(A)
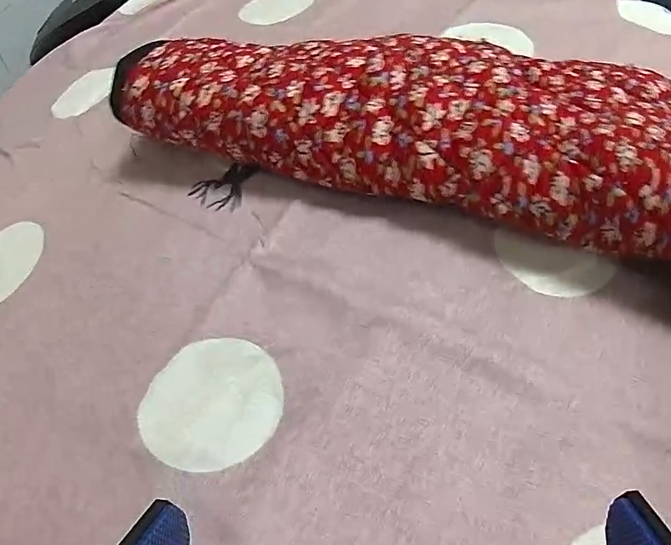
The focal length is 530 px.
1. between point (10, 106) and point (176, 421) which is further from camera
Point (10, 106) is further away.
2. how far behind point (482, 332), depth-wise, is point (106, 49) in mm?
Roughly 215 millimeters.
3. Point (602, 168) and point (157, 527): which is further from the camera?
Point (602, 168) lies farther out.
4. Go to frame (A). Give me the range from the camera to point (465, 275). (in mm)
Roughly 258 millimeters from the viewpoint.
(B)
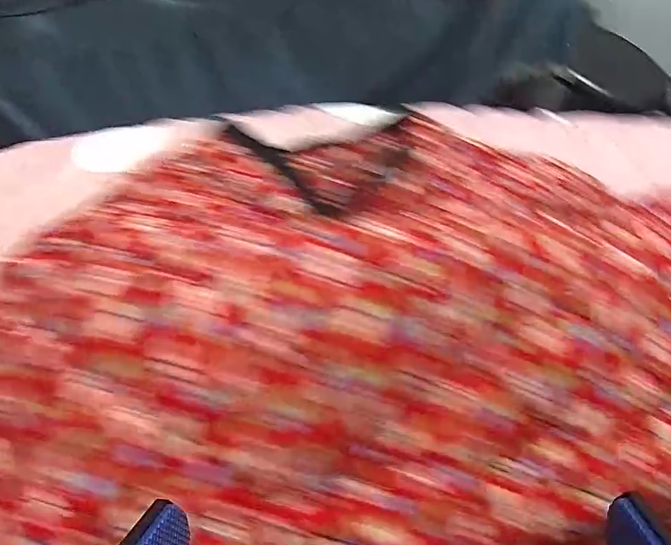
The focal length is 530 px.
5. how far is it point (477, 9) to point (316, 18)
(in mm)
Close to 214 millimeters.
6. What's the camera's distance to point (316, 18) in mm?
The camera is 668 millimeters from point (316, 18).
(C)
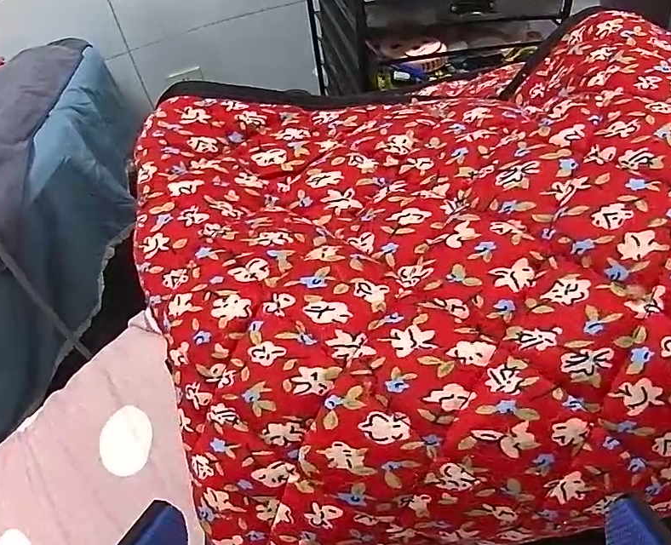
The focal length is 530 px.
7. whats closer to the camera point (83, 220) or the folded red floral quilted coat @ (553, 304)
The folded red floral quilted coat @ (553, 304), it seems.
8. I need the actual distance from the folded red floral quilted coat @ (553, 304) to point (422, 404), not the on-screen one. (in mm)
62 millimeters
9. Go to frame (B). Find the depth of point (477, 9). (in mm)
Roughly 610 millimeters.
